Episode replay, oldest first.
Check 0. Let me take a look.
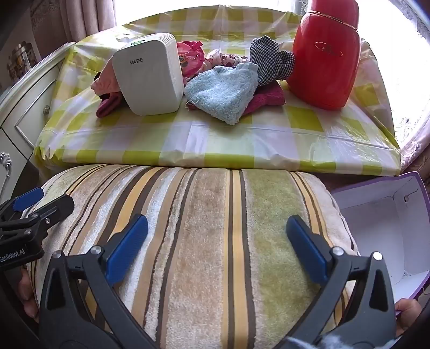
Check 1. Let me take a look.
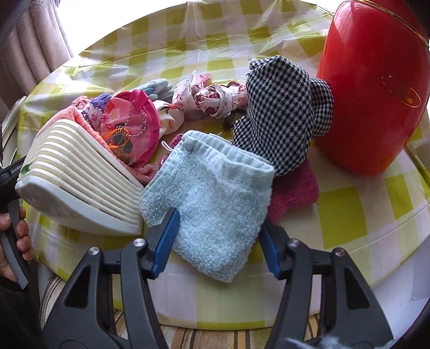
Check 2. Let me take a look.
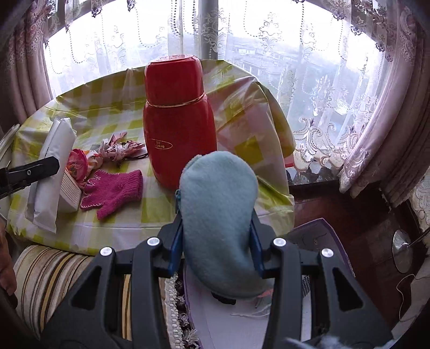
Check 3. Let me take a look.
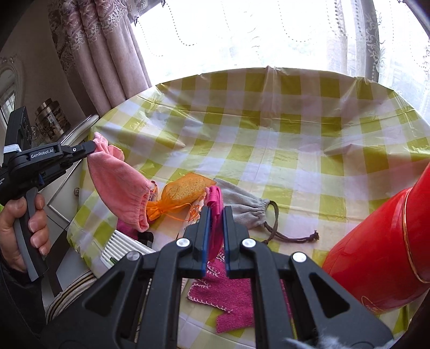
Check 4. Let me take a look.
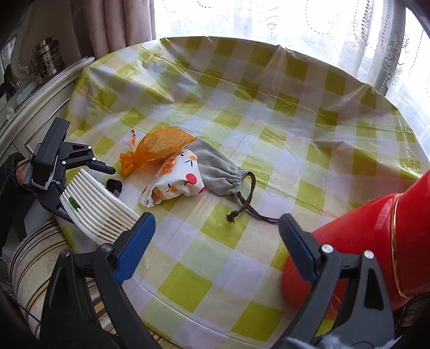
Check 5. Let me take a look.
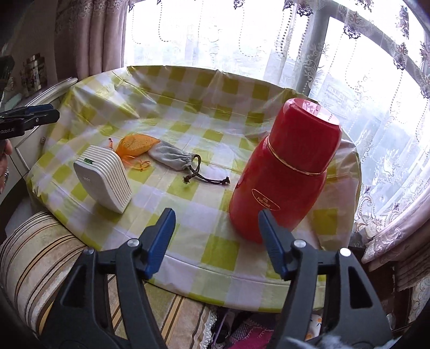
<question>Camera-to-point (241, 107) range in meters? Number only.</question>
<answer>0.554</answer>
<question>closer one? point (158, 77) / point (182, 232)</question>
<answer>point (182, 232)</answer>
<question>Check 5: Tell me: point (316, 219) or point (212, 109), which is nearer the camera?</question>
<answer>point (316, 219)</answer>
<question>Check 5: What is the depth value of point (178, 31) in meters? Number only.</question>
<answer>0.478</answer>
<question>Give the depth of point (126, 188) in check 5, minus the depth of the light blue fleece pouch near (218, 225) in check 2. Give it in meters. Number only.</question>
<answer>0.180</answer>
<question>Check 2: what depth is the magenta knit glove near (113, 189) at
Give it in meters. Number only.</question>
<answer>0.299</answer>
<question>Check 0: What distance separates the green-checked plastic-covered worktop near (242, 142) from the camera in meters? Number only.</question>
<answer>0.208</answer>
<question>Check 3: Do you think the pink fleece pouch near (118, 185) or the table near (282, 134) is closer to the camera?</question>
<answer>pink fleece pouch</answer>
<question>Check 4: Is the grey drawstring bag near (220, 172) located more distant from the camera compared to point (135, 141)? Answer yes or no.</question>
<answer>no</answer>
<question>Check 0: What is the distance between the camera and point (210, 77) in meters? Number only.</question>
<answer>0.245</answer>
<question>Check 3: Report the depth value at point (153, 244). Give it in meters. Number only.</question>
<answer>0.274</answer>
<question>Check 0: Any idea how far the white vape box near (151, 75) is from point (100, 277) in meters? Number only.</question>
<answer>0.235</answer>
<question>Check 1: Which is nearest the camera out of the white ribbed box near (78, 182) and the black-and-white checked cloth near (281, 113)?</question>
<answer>white ribbed box</answer>
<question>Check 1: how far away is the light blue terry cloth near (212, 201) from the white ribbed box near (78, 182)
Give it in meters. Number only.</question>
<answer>0.091</answer>
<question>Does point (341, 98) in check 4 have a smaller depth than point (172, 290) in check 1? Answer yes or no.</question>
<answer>no</answer>
